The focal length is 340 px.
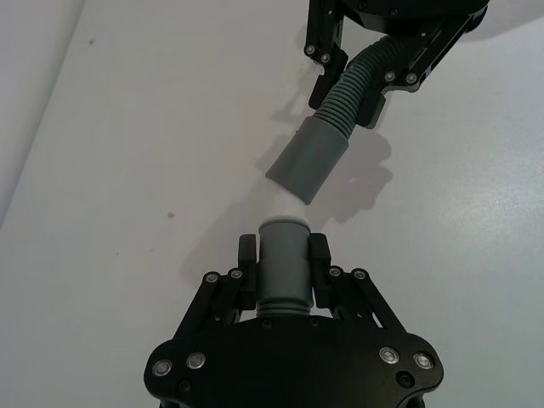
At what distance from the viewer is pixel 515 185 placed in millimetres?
222

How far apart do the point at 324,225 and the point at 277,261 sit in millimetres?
80

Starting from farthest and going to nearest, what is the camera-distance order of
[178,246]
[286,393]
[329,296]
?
[178,246], [329,296], [286,393]

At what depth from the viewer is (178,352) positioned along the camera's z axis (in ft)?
0.33

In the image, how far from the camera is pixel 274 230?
150 mm

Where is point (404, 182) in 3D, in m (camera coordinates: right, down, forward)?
(0.091, -0.016, 0.229)

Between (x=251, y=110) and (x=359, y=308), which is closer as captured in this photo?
(x=359, y=308)

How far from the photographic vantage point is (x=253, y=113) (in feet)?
0.92

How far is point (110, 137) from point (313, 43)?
19.6 cm

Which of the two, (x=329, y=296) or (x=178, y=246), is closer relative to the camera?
(x=329, y=296)

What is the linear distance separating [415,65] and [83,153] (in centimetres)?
25.1

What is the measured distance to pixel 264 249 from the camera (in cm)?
14.7

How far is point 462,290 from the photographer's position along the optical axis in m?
0.19

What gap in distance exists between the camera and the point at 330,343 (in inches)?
4.03

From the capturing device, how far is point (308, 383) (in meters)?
0.09

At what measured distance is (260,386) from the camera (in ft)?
0.30

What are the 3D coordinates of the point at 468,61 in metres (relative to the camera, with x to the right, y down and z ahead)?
(0.173, -0.125, 0.289)

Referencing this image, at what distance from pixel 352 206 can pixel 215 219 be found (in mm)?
92

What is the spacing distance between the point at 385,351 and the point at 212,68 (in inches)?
11.61

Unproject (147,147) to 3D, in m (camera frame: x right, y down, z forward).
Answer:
(-0.099, -0.046, 0.268)

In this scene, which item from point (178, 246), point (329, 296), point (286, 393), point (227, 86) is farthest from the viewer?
point (227, 86)

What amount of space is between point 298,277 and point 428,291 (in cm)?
9.3
